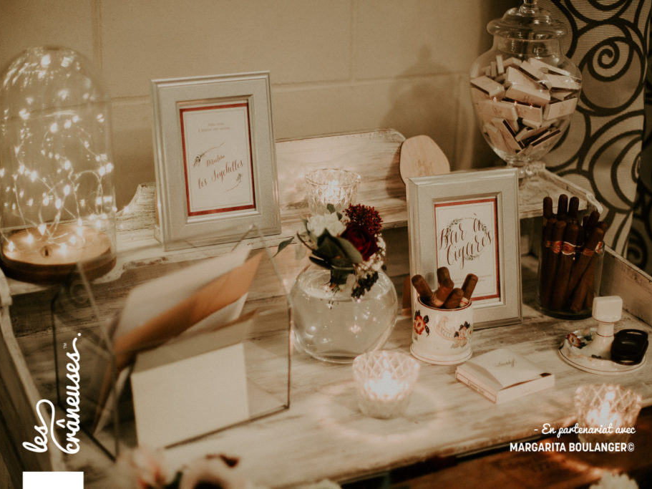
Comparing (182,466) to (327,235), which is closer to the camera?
(182,466)

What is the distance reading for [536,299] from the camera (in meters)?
1.43

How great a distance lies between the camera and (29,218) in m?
1.20

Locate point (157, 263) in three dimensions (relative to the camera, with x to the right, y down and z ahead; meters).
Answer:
(-0.28, 0.03, 1.13)

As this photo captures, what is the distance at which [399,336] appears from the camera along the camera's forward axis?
129cm

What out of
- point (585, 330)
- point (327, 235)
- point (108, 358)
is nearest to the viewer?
point (108, 358)

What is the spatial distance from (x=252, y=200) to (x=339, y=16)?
0.47m

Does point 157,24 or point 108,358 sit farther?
point 157,24

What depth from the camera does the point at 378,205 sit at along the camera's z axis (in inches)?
54.0

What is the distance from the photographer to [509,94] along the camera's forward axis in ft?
4.32

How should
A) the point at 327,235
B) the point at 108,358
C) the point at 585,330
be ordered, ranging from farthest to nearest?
the point at 585,330 > the point at 327,235 > the point at 108,358

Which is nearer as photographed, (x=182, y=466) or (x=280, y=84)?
(x=182, y=466)

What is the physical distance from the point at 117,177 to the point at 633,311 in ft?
3.52

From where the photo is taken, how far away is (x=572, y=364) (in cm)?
119

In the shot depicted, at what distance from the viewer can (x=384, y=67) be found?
1.49 metres

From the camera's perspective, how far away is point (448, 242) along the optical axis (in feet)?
4.16

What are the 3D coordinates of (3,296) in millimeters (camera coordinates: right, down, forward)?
(-477, 76, 997)

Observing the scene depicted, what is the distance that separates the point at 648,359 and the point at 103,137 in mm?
1068

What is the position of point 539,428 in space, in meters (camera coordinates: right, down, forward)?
(0.33, 0.28, 1.03)

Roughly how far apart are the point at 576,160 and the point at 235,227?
0.88 metres

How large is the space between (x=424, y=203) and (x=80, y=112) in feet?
2.09

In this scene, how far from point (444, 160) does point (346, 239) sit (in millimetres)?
454

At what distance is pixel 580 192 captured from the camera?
1435 millimetres
